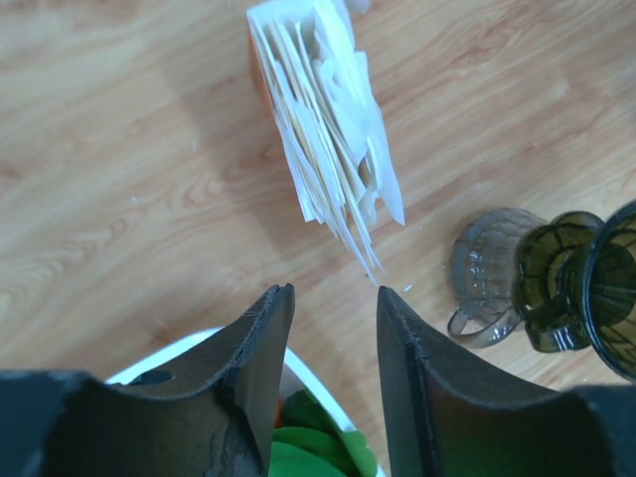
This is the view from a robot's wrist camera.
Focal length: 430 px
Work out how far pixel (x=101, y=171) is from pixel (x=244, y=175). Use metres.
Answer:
about 0.113 metres
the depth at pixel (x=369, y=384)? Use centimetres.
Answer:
about 37.7 centimetres
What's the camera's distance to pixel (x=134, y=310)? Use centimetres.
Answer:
about 35.3 centimetres
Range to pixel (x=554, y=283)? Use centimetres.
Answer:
about 24.4 centimetres
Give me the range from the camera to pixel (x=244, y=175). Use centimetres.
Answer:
about 36.4 centimetres
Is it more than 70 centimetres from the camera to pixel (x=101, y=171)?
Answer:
no
